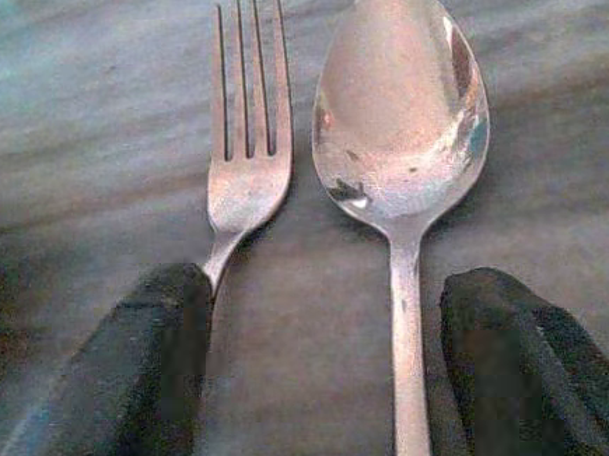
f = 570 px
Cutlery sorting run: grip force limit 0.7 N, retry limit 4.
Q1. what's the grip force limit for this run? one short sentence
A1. The grip force limit is 0.7 N.

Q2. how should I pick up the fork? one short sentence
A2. Grip it by the handle and keep the jaws off the tines.

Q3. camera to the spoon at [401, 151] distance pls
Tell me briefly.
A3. 5.0 in or so.

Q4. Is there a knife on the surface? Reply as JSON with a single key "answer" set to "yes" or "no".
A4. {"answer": "no"}

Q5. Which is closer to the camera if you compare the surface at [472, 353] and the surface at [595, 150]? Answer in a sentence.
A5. The surface at [472, 353] is closest.

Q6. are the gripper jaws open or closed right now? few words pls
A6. Open, spread apart

